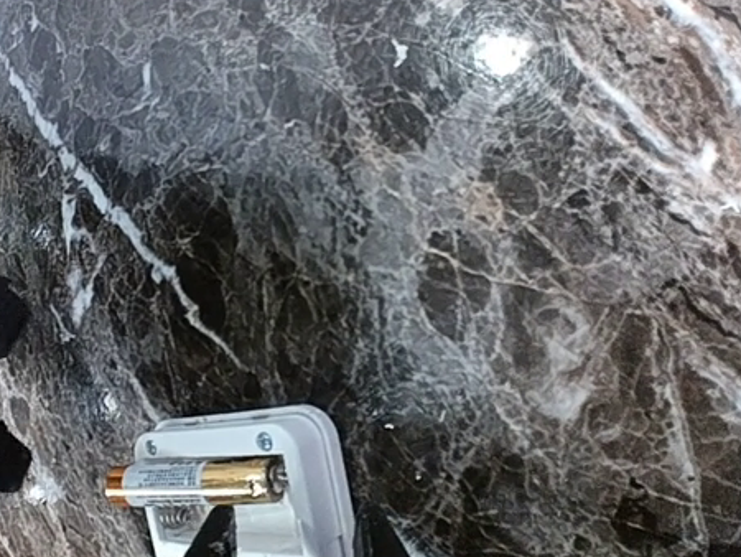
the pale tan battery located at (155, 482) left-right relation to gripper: left
